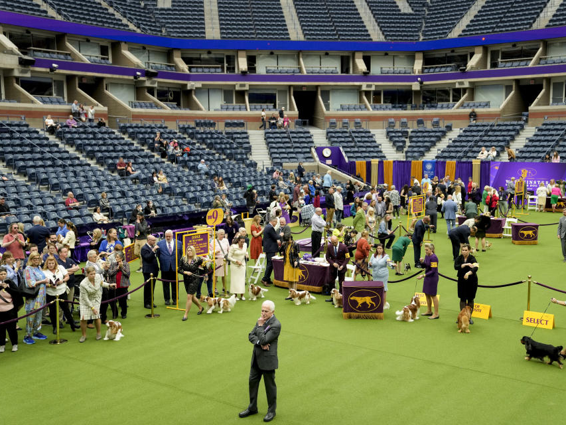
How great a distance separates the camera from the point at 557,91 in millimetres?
42066

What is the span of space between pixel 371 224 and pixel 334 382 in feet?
35.4

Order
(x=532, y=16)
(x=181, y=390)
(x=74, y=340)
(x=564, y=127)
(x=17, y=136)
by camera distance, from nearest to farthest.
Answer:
(x=181, y=390) < (x=74, y=340) < (x=17, y=136) < (x=564, y=127) < (x=532, y=16)

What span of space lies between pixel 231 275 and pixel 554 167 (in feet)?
75.3

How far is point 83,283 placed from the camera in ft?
38.1

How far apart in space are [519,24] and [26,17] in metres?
33.9

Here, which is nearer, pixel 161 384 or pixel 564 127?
pixel 161 384

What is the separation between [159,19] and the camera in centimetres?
4719

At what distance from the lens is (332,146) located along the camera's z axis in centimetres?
3958

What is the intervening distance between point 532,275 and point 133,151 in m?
22.0

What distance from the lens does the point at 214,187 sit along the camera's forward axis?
91.9 ft

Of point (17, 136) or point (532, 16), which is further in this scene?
point (532, 16)

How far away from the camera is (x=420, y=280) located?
16192 millimetres

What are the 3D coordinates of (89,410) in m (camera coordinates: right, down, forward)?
(-2.80, 2.86, 8.66)

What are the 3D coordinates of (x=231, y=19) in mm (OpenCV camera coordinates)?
(-4105, -15493, 48010)

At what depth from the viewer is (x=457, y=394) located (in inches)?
354

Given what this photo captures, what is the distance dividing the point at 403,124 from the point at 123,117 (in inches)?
782

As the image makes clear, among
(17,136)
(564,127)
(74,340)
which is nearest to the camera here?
(74,340)

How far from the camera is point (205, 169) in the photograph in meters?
31.3

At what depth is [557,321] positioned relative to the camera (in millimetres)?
12471

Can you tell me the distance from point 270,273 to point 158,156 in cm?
1886

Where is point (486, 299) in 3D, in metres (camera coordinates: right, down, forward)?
(4.88, 2.07, 14.20)

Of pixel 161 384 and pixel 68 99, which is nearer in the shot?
pixel 161 384
